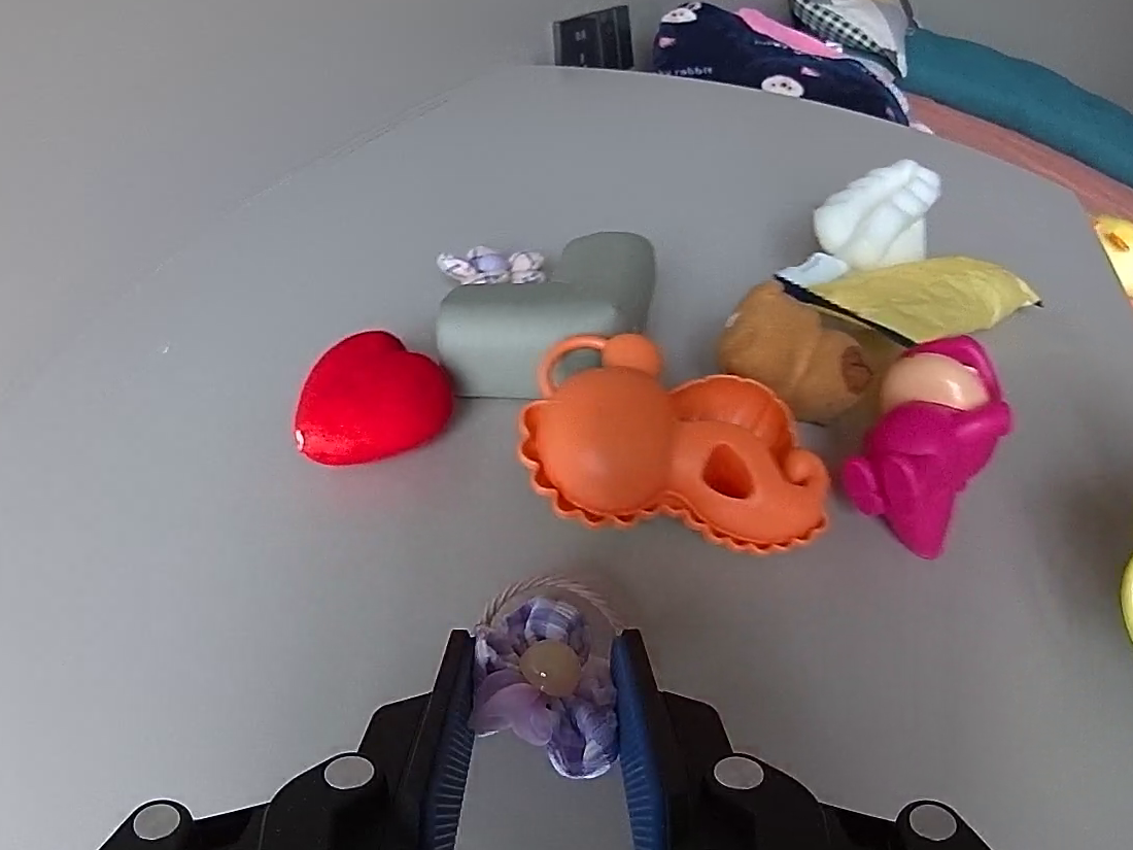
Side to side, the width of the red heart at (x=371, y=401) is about 5cm.
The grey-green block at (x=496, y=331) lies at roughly 17cm from the camera.
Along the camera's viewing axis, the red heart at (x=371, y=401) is 17cm out.
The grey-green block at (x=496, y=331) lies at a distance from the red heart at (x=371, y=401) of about 4cm.
